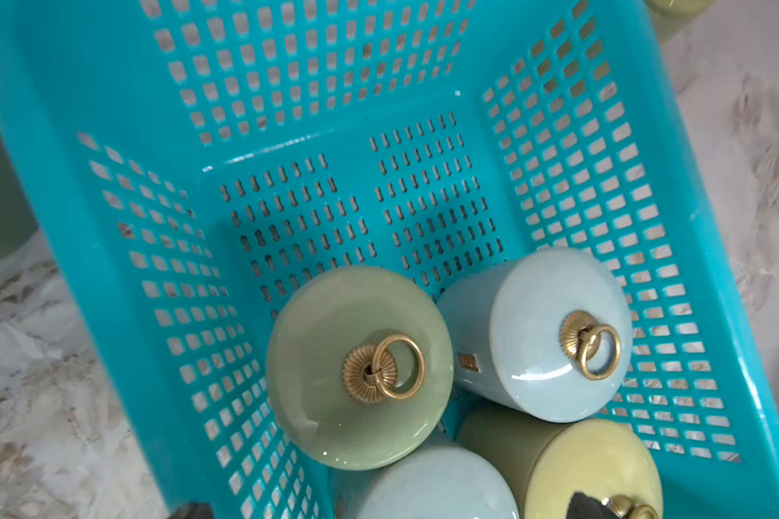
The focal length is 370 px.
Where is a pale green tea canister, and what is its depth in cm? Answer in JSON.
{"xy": [359, 355], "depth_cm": 13.9}
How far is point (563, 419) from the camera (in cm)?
17.2
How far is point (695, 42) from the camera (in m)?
0.33
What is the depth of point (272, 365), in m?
0.14
